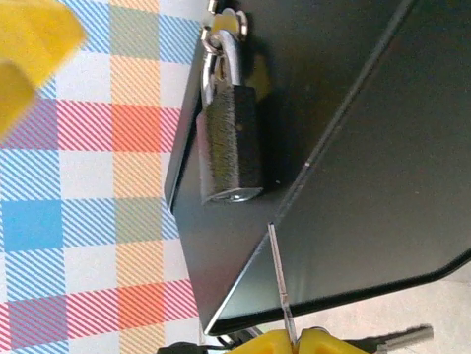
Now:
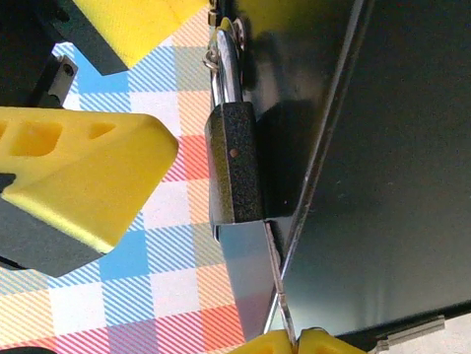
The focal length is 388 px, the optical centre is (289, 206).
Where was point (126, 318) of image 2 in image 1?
[32, 293]
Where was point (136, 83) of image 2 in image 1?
hidden
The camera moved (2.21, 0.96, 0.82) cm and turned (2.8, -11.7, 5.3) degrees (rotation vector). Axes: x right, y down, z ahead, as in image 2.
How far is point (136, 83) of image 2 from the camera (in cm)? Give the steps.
In image 1: hidden, so can't triangulate
Depth by eye ~ 73.3 cm
